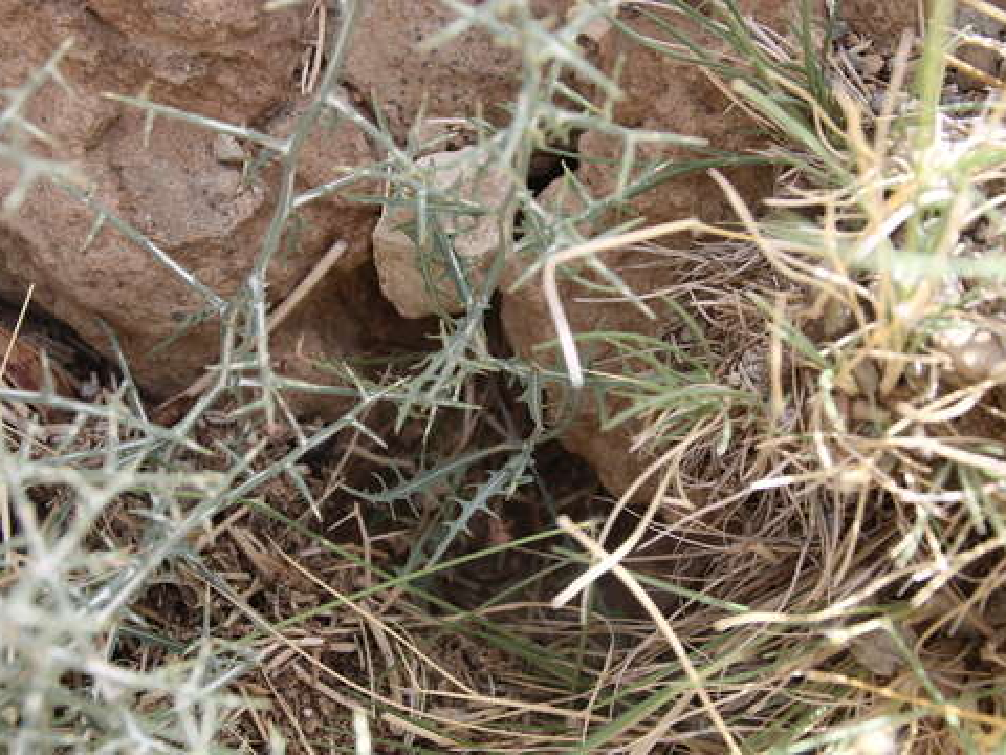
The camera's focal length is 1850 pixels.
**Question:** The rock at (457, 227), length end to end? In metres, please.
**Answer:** Approx. 0.066 m

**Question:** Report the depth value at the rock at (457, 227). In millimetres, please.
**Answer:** Approx. 666 mm

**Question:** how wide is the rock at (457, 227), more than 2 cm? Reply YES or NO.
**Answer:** YES

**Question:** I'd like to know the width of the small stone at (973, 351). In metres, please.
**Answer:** Approx. 0.022 m

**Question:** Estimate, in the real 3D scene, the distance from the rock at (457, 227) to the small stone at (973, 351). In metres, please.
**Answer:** Approx. 0.192 m

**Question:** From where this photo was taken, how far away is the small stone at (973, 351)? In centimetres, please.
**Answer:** Approx. 57.6 cm

